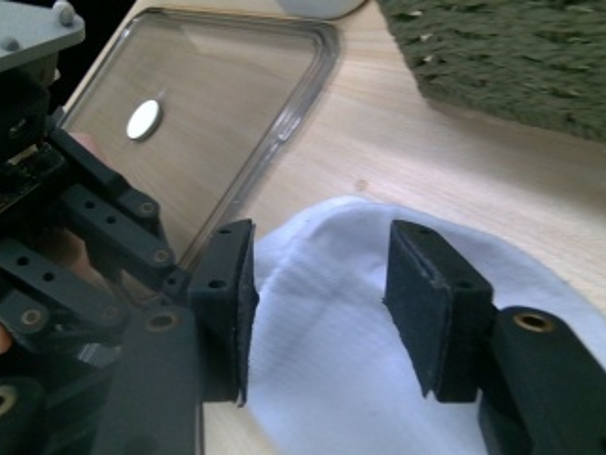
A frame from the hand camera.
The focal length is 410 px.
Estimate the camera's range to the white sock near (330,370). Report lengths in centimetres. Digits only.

15.5

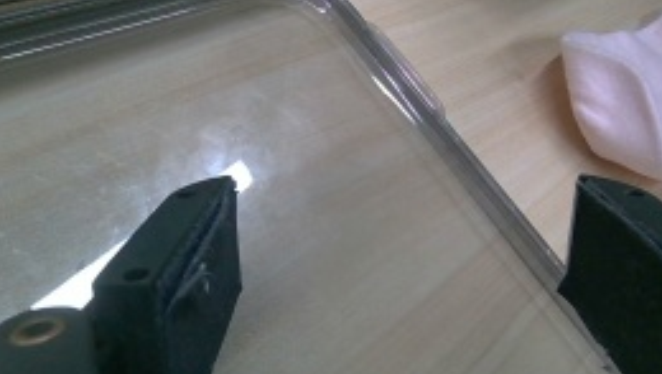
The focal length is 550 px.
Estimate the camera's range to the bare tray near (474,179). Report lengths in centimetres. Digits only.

18.2

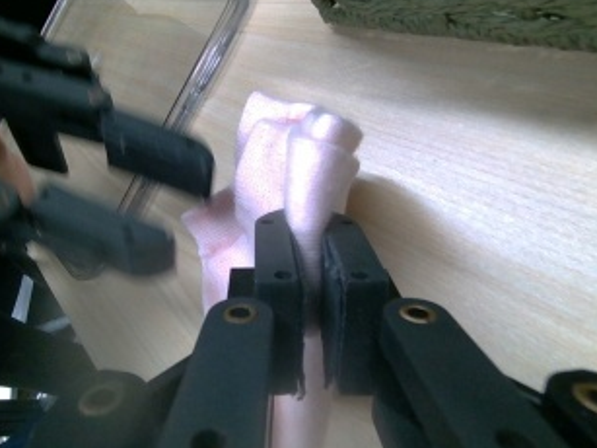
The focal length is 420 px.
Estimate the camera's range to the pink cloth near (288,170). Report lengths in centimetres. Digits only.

10.3

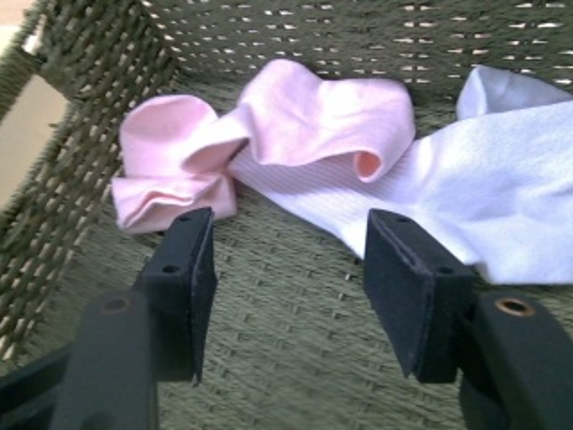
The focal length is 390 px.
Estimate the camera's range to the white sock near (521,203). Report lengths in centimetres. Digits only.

18.5

